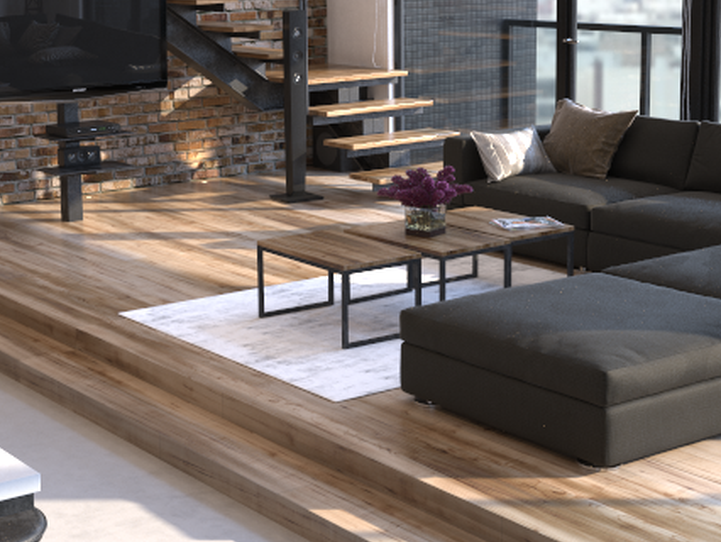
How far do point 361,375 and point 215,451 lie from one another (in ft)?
2.54

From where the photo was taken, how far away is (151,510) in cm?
502

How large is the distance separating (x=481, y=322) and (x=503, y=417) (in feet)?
1.09

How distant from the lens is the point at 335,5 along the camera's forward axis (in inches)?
422

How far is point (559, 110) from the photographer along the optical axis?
27.5 feet

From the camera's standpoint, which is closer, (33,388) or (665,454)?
(665,454)

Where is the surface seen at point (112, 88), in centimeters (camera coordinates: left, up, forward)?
(147, 108, 878)

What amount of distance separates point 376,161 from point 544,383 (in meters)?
5.12

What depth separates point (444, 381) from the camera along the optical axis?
5.31 meters

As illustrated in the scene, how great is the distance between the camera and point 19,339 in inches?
265

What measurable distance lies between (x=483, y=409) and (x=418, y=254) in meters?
1.28

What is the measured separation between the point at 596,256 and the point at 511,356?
249 cm

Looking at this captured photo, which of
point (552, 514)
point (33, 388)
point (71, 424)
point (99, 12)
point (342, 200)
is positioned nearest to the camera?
point (552, 514)

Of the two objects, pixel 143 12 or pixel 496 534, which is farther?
pixel 143 12

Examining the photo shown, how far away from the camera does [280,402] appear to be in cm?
551

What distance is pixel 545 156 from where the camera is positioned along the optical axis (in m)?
8.20

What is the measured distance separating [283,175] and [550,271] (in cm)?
343

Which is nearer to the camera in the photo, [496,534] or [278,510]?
[496,534]

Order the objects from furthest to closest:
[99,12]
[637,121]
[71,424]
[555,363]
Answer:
1. [99,12]
2. [637,121]
3. [71,424]
4. [555,363]

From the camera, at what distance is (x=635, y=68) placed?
8744 millimetres

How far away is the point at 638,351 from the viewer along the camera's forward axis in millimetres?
4861

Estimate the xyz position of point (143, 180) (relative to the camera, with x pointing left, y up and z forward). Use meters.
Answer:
(1.48, 0.61, 10.11)

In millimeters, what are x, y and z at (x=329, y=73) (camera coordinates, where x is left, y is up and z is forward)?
(211, 1332, 10105)
